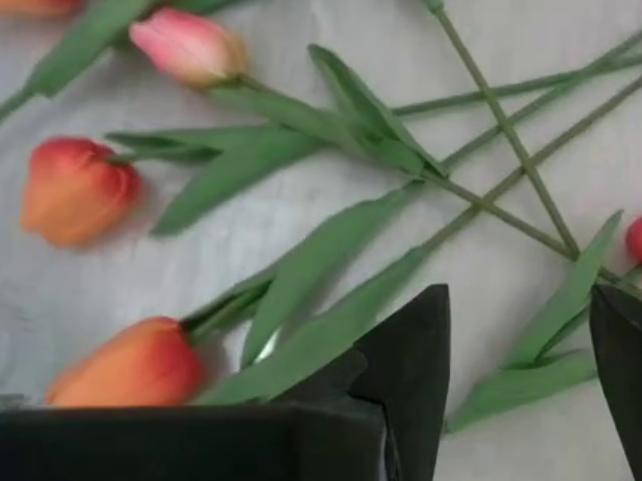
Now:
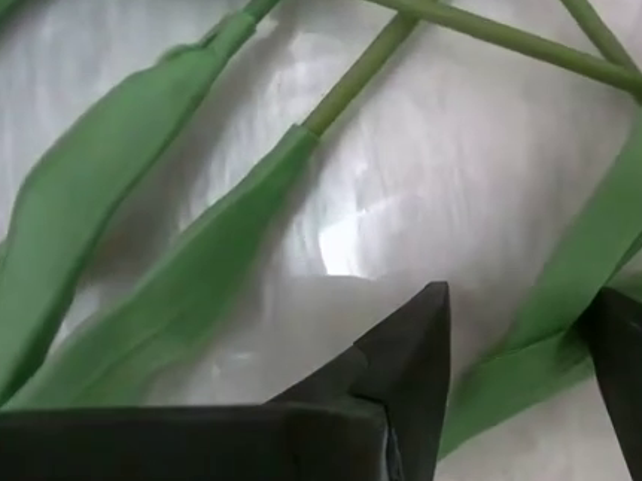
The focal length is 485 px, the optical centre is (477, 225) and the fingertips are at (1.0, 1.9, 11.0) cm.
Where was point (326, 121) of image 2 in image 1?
[431, 251]
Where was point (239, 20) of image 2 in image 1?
[398, 193]
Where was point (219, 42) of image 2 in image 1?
[388, 201]
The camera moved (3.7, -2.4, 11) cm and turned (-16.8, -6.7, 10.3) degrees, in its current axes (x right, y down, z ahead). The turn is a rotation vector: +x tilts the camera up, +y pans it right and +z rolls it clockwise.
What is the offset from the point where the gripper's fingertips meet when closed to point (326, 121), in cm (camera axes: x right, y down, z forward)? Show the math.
Same point in image 1: (431, 251)
Lens distortion: small
With the camera's turn undone = (431, 251) rotated by (16.8, 6.7, -10.3) degrees = (480, 110)
Disparity in x = 480 - 326 = 154 px
Pixels from centre = 480 - 477 = 3 px
Depth = (focal length * move right - pixels from centre * move ahead) / disparity = (485 * 3.7 - 3 * 11) / 154 = (1794.5 - 33) / 154 = 1761.5 / 154 = 11.4 cm
Right of the camera = (x - centre x) * depth / focal length = (326 - 477) * 11.4 / 485 = -3.5 cm
Down from the camera = (y - centre y) * depth / focal length = (121 - 225) * 11.4 / 485 = -2.4 cm
Offset = (right, down, depth) - fingertips = (-3.5, -2.4, 11.4) - (1.0, 1.9, 11.0) = (-4.5, -4.3, 0.4) cm
Between the fingers? no
